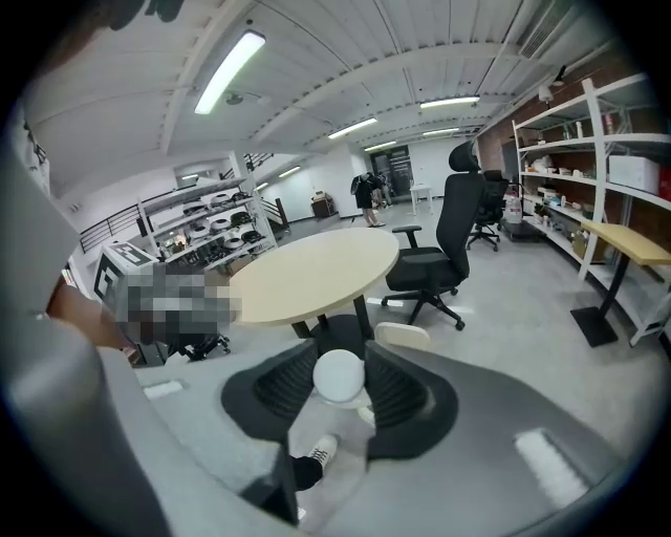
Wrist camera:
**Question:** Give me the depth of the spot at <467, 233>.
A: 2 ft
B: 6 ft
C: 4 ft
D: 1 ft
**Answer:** A

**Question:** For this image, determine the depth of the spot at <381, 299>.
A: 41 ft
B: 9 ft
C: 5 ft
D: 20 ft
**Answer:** C

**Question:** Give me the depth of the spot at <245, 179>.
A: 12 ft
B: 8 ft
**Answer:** B

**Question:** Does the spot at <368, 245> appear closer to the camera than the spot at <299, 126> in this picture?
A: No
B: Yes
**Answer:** B

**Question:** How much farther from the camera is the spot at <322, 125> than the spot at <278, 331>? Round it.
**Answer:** 5 ft

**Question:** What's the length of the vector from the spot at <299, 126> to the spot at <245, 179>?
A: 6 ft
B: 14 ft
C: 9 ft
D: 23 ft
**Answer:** A

